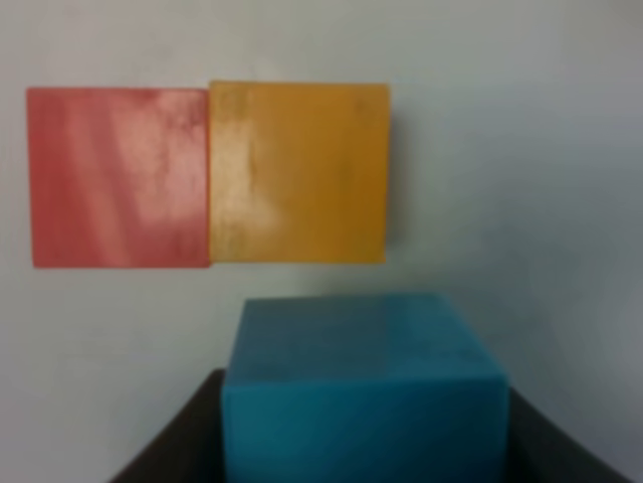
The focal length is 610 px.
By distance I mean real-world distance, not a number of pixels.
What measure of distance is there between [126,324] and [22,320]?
3.0cm

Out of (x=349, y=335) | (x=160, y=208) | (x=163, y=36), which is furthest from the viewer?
(x=163, y=36)

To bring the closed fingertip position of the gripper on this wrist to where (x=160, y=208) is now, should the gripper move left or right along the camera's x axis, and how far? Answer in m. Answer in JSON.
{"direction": "left", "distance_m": 0.041}

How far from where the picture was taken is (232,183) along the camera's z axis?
0.465ft

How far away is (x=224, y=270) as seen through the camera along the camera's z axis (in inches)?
7.11

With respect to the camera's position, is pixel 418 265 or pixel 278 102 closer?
pixel 278 102

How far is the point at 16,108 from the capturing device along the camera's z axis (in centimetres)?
17.5

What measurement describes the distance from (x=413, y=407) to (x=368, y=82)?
0.335 feet

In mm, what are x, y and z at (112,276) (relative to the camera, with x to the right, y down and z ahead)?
(-62, 10, 180)

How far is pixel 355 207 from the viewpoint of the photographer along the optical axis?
143 mm

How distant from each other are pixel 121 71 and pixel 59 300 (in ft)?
0.224

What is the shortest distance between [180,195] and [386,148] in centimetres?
4.9

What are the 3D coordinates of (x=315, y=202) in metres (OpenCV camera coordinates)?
(-0.002, -0.009, 0.143)

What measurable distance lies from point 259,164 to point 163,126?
0.024 meters

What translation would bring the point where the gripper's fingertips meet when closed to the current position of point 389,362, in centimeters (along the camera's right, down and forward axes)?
(0.9, -0.8, -0.9)

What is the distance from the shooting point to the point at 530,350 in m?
0.183

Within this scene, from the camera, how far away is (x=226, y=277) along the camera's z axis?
0.593ft

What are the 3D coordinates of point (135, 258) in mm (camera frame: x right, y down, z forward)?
(-45, 4, 145)

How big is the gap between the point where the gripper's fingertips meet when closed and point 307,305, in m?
0.026

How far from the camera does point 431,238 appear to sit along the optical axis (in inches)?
7.10

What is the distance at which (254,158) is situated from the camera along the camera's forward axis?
14.1 centimetres

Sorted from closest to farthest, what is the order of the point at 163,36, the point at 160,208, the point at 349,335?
the point at 349,335 < the point at 160,208 < the point at 163,36

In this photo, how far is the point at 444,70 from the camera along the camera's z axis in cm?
17.6

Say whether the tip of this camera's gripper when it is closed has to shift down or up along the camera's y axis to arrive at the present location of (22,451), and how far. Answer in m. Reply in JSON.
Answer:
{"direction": "down", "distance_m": 0.032}

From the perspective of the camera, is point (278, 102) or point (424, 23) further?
point (424, 23)

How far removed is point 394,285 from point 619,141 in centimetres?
7.7

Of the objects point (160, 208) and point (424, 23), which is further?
point (424, 23)
